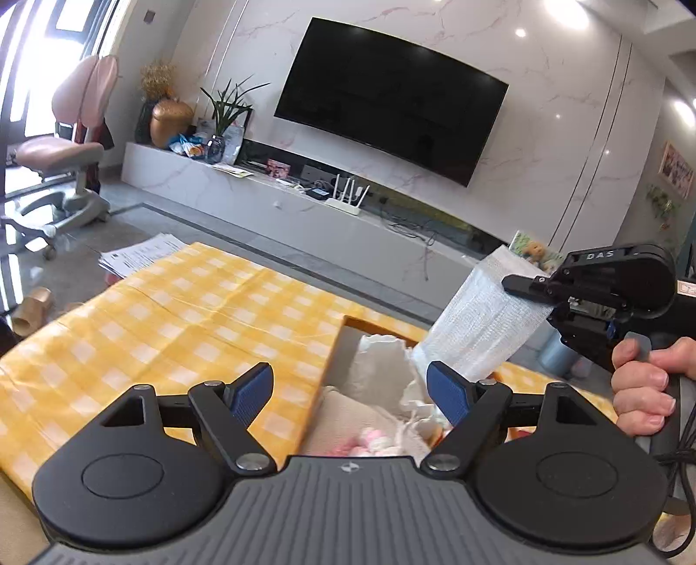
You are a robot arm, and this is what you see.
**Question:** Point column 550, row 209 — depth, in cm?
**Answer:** 168.7 centimetres

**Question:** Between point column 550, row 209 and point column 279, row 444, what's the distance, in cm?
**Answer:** 201.6 centimetres

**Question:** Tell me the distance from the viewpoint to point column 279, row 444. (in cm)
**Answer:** 31.0 centimetres

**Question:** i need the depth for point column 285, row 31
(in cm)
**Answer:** 152.1 centimetres

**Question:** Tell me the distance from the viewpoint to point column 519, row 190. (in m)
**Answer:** 1.687 metres

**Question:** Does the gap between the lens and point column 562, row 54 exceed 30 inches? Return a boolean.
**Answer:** true

